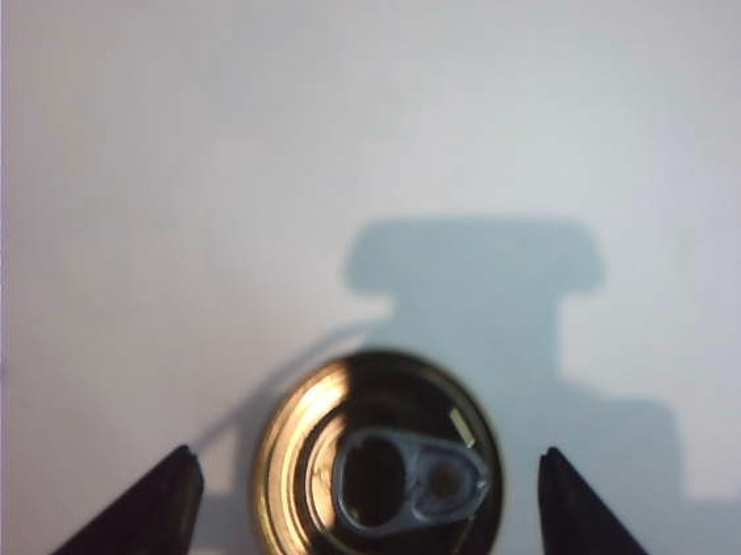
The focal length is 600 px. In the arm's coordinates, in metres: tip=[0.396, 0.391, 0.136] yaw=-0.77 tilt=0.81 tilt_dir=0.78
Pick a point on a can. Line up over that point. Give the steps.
Can: at (378, 459)
Spot straight below the gripper: (390, 442)
Gap right in the picture ≈ -0.002 m
Gap up in the picture ≈ -0.004 m
Picture right, in the arm's axes = (cos(yaw), sin(yaw)) = (cos(-0.77), sin(-0.77)) = (0.718, -0.696)
Picture up, in the arm's axes = (-sin(yaw), cos(yaw)) = (0.696, 0.718)
Move = gap right * picture right + gap up * picture up = -0.002 * (0.718, -0.696) + (-0.004) * (0.696, 0.718) = (-0.004, -0.001) m
Goal = tip + move = (0.396, 0.391) + (-0.004, -0.001) = (0.392, 0.390) m
Distance to move = sqrt((-0.004)^2 + (-0.001)^2) = 0.004 m
Lined up to begin with (within 0.02 m)? 0.004 < 0.02, so yes
